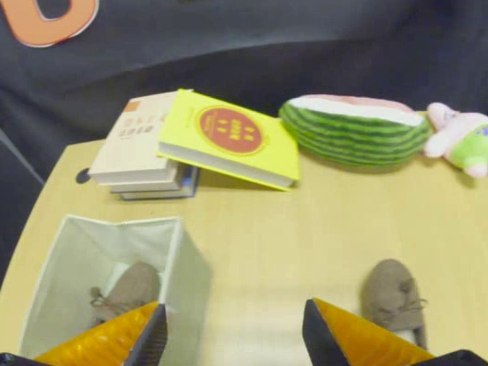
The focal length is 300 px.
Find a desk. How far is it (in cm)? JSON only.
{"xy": [279, 237], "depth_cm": 49.8}
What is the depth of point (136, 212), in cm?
59.6
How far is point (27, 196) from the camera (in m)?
0.940
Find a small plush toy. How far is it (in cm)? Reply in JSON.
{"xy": [469, 140], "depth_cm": 44.8}
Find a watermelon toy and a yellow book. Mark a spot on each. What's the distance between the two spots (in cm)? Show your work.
Watermelon toy: pixel (355, 129), depth ≈ 47.8 cm
Yellow book: pixel (232, 138), depth ≈ 54.5 cm
Gap across the image ≈ 21.5 cm
Depth gap = 54.5 - 47.8 = 6.7 cm
Straight-line distance = sqrt(gap across the image^2 + depth gap^2) = sqrt(21.5^2 + 6.7^2) = 22.5 cm
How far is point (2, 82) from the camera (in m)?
0.651
